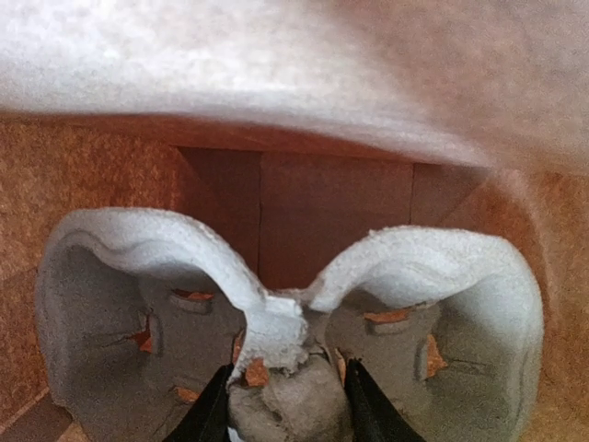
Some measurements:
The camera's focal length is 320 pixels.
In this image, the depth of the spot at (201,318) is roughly 12 cm.
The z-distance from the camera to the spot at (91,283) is 10 cm.
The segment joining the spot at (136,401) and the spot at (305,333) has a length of 9 cm.
